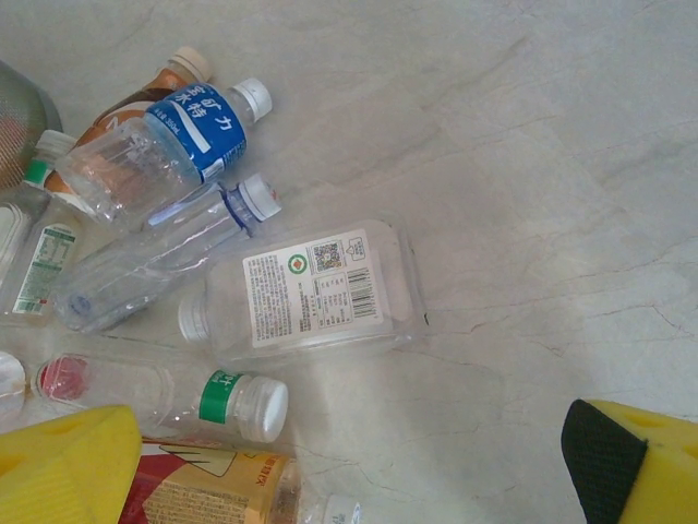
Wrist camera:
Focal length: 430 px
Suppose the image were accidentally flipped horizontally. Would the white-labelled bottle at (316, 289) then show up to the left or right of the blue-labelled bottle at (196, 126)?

Left.

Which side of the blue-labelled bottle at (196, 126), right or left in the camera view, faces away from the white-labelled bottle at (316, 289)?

Left.

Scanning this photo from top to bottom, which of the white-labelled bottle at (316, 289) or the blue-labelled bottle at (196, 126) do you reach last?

The white-labelled bottle.

